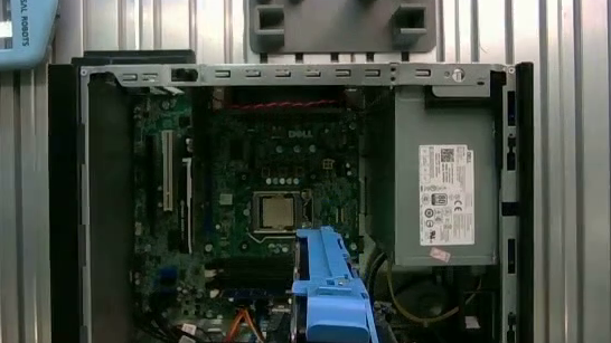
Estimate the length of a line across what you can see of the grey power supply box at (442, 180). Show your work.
True span ≈ 13.5 cm
Opposite edges: (441, 88), (444, 264)
Apparent span = √((444 - 441)² + (264 - 88)²) = 176 px
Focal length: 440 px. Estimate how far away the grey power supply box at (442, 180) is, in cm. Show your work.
Depth = focal length · true span / apparent span = 440 · 13.5 / 176 = 33.8 cm
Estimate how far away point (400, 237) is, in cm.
34.1
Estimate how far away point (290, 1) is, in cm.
48.7
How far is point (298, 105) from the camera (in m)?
0.334
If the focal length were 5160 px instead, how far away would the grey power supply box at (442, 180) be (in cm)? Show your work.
Depth = focal length · true span / apparent span = 5160 · 13.5 / 176 = 395.8 cm
